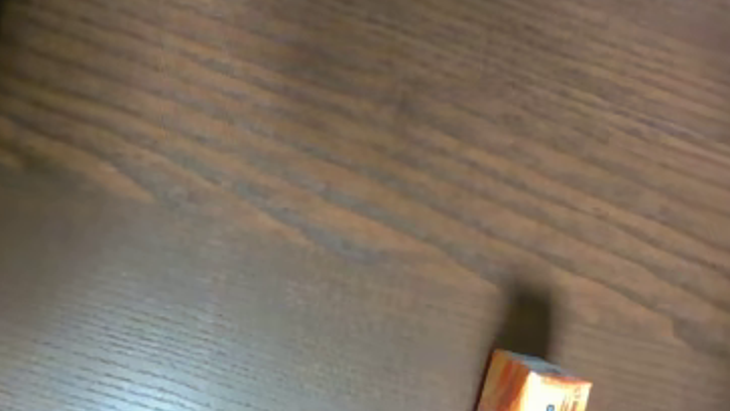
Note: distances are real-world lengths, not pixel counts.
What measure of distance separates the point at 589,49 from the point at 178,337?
225mm

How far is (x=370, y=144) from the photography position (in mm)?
296

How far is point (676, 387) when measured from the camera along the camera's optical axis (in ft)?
1.019

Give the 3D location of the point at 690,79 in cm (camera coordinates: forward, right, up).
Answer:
(31.6, 14.5, 5.6)

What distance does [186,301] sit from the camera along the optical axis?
0.928 ft

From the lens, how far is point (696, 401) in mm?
312

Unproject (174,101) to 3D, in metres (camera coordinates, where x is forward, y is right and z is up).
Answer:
(0.285, -0.084, 0.046)

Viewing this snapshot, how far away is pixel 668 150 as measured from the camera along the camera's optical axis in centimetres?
31.4

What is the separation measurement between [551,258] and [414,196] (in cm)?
6.8

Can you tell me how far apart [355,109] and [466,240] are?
0.251ft

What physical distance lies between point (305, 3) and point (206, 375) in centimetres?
17.1

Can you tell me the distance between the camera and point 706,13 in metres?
0.318

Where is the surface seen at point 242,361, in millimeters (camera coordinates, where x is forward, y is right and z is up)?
(285, -55, -70)

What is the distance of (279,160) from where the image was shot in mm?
290

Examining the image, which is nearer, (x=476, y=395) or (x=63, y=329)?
(x=63, y=329)

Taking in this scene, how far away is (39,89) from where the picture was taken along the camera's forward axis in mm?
278

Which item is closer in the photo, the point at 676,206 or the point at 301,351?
the point at 301,351

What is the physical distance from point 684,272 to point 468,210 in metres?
0.103

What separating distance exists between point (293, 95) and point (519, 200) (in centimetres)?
11.1

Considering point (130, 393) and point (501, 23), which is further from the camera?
point (501, 23)

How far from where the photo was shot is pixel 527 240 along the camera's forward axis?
0.304 metres
